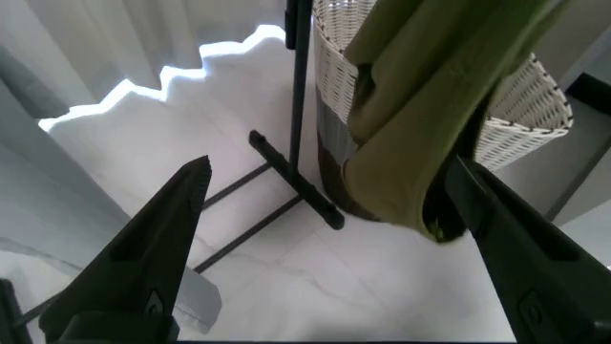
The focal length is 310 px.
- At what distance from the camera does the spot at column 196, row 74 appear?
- 44.4 inches.
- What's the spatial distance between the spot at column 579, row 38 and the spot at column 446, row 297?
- 36.9 inches.
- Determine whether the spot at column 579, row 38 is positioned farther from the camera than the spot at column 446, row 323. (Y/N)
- Y.
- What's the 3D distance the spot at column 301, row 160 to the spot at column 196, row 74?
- 20.8 inches.
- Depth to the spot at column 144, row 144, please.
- 37.2 inches.
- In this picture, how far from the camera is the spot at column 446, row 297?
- 29.9 inches.
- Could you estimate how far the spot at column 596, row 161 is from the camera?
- 44.1 inches.
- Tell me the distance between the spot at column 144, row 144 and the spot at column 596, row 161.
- 61.7 inches.
